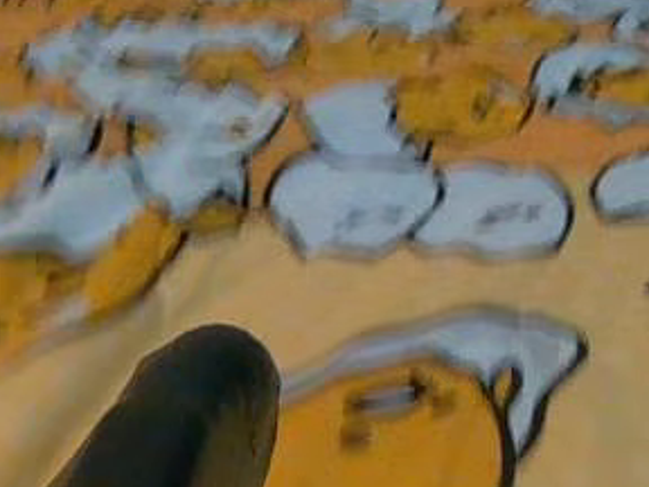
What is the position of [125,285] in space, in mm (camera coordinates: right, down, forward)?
(-96, 21, 456)

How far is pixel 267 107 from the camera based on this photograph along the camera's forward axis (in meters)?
0.698

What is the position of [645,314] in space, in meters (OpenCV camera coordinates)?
(0.151, 0.034, 0.419)

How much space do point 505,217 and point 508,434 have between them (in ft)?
0.641

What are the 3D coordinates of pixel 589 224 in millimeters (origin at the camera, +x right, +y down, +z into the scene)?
(148, -10, 505)

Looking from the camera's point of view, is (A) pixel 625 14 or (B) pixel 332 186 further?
(A) pixel 625 14

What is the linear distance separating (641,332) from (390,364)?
11.7cm

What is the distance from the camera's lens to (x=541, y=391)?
368 millimetres

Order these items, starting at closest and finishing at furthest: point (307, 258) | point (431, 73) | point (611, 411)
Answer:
point (611, 411) < point (307, 258) < point (431, 73)

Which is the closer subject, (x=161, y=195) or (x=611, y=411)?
(x=611, y=411)

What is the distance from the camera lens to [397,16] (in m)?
0.928

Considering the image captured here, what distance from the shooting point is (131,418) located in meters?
0.083

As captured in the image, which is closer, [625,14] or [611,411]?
[611,411]

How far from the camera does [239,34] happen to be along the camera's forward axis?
2.886 ft

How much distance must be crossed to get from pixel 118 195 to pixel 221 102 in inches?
6.96

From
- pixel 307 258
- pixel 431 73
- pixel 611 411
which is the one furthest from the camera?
pixel 431 73

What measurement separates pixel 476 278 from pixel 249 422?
36.7 centimetres

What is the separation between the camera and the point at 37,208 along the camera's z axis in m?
0.541

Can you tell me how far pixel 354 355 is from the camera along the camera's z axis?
39.6 cm

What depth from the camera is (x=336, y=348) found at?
1.317 feet

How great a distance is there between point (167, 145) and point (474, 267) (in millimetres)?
253

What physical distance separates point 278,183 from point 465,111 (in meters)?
0.186

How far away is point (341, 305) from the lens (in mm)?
438
